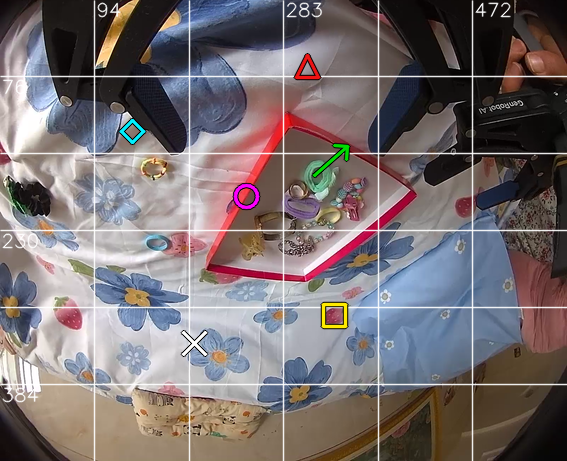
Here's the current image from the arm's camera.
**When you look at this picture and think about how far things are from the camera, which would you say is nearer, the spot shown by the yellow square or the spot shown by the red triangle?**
the spot shown by the red triangle

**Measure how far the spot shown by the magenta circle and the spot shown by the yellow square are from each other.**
689 mm

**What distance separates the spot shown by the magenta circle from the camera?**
224 mm

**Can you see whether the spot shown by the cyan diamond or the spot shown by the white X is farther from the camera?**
the spot shown by the white X

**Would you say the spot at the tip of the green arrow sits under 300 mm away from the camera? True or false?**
true

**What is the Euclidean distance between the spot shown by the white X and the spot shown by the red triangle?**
682 mm

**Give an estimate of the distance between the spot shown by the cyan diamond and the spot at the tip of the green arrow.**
204 mm

